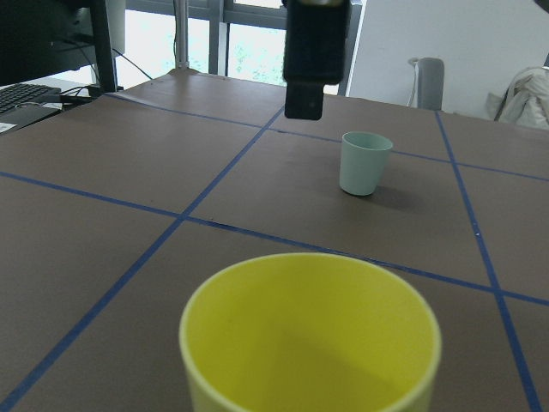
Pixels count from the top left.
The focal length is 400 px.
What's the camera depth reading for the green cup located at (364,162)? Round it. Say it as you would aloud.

Sixty-one centimetres.

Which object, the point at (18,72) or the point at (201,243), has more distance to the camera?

The point at (18,72).

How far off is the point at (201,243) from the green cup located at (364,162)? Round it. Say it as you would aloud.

Twenty-eight centimetres.

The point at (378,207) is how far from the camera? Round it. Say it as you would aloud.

Sixty-two centimetres.

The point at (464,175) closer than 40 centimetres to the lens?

No.

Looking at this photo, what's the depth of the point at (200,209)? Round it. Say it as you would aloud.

Fifty-six centimetres.

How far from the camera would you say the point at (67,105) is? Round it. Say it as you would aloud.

One hundred four centimetres.

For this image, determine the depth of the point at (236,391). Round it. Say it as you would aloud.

Sixteen centimetres.

